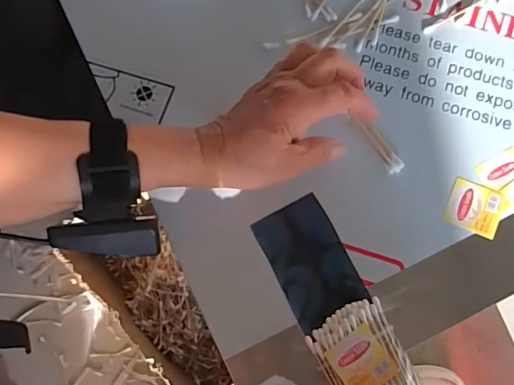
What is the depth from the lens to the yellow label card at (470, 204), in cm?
36.9
